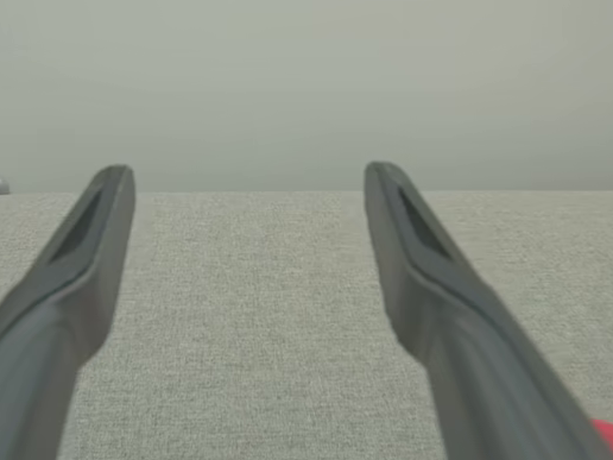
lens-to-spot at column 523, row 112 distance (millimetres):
667
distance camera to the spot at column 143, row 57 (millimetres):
595
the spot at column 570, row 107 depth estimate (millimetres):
668
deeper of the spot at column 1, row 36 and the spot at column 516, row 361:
spot at column 1, row 36
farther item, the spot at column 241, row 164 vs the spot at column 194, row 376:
spot at column 241, row 164
